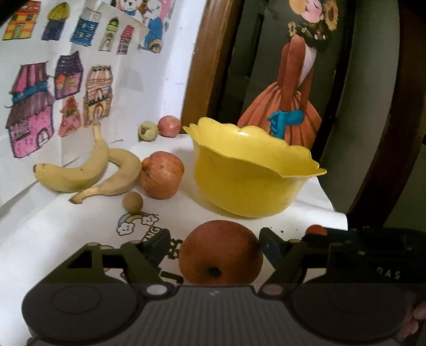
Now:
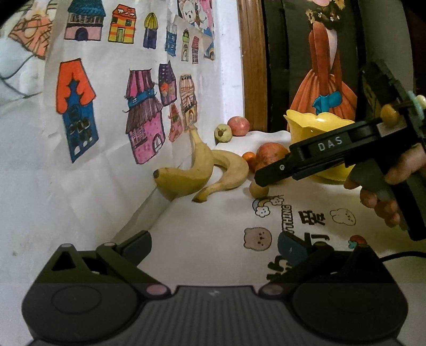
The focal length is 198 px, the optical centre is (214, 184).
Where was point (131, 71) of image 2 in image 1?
[22, 66]
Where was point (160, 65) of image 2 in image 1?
[61, 57]
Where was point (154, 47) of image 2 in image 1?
[56, 38]
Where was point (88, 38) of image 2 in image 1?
out of view
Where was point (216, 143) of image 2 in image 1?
[139, 140]
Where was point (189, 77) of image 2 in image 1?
[108, 68]
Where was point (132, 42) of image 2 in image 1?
[29, 36]
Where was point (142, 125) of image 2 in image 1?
[25, 120]
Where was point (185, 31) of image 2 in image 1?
[114, 19]
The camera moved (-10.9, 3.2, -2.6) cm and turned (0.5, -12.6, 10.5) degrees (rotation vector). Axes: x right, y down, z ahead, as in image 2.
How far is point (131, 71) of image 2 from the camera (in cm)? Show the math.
Same point in image 1: (22, 66)
Lens distortion: too large to triangulate
Depth by eye ≈ 17.1 cm
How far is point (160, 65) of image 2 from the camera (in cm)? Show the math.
Same point in image 1: (61, 57)
Lens distortion: too large to triangulate
Depth by eye ≈ 21.9 cm
